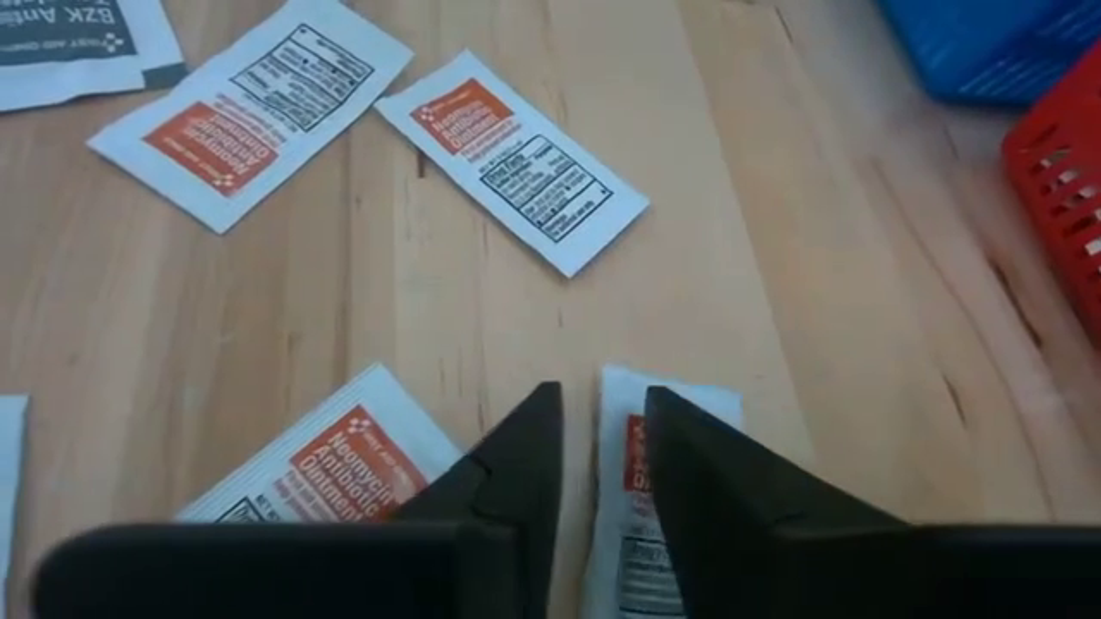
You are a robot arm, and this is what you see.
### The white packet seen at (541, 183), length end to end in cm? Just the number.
6.2

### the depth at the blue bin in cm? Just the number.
16.4

